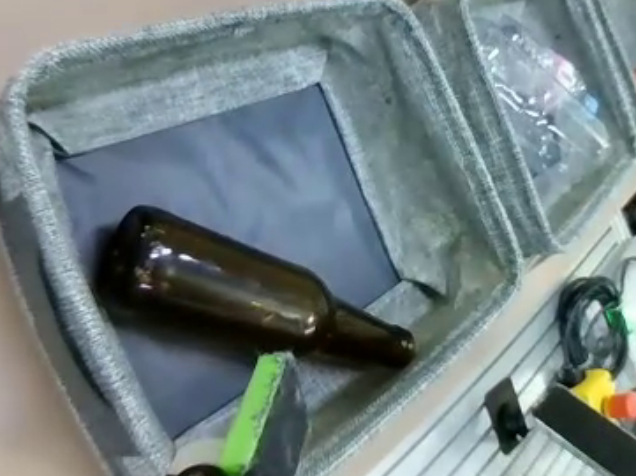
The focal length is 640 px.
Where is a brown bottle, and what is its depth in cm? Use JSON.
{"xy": [168, 270], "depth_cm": 28.7}
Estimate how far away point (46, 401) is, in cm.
28.1
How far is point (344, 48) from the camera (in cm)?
45.2
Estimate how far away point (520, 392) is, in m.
0.766
